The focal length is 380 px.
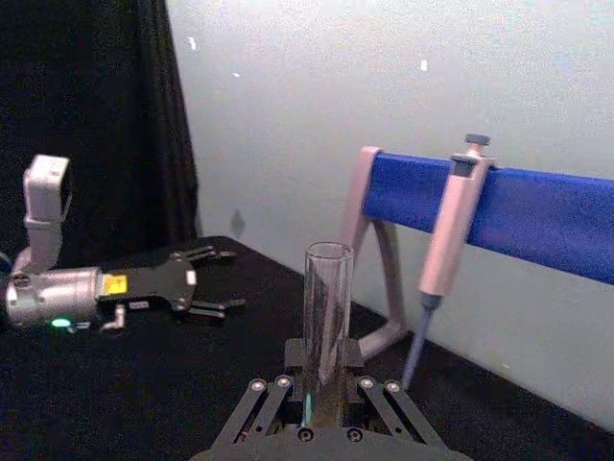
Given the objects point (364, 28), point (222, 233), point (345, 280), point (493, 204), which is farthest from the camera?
point (222, 233)

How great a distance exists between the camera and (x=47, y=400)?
0.43 metres

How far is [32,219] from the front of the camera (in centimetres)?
30.9

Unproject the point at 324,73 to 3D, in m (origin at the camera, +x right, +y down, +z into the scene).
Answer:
(0.030, -0.241, 0.577)

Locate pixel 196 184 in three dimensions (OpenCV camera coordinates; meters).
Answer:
(-0.294, -0.124, 1.022)

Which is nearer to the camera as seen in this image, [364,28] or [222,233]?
[364,28]

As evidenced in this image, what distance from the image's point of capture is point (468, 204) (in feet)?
0.99

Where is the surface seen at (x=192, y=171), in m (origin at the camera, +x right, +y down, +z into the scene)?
(-0.300, -0.158, 1.007)

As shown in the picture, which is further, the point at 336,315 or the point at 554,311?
the point at 554,311

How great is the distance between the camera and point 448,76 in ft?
1.41

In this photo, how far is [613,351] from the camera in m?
0.37

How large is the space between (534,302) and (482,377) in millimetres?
115

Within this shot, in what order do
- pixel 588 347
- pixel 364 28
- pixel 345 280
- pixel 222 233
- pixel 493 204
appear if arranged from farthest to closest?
pixel 222 233, pixel 364 28, pixel 588 347, pixel 493 204, pixel 345 280

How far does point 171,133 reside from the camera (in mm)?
965

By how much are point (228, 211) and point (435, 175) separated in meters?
0.65

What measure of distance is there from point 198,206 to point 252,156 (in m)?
0.34

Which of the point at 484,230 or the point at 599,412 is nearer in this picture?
the point at 484,230

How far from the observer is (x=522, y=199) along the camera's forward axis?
0.29m

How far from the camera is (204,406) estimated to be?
0.42 metres

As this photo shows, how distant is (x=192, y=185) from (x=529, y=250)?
0.88 m

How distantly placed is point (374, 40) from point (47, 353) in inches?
24.03

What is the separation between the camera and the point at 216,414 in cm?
40.5

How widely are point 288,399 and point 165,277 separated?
0.32 metres
